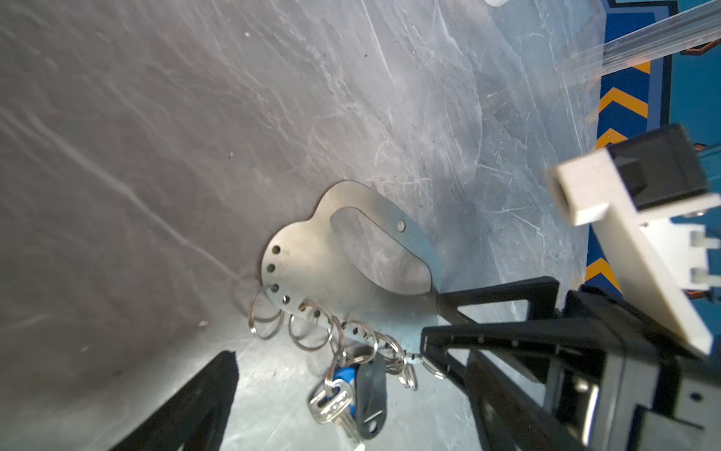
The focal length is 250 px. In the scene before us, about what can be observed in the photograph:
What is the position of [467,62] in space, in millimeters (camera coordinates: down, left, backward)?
(-127, -99, -216)

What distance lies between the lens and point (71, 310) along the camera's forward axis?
0.09 metres

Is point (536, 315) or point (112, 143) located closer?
point (112, 143)

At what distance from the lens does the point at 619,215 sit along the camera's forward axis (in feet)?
0.38

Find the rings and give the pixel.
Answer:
(308, 332)

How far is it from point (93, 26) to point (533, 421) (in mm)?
179

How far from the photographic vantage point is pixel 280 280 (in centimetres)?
12.8

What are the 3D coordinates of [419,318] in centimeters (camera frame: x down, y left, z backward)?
(6.8, -5.1, -19.0)

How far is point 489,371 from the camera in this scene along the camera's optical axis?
8.7 centimetres

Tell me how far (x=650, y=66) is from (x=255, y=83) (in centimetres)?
75.7

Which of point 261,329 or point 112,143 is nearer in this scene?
point 112,143

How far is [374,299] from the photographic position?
6.47 inches

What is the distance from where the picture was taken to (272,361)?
127mm

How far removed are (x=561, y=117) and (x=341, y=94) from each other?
0.37 meters

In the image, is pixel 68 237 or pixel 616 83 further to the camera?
pixel 616 83

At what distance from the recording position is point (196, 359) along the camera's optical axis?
109 millimetres

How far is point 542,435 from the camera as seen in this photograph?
6.3 cm

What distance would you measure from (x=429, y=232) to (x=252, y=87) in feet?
0.48
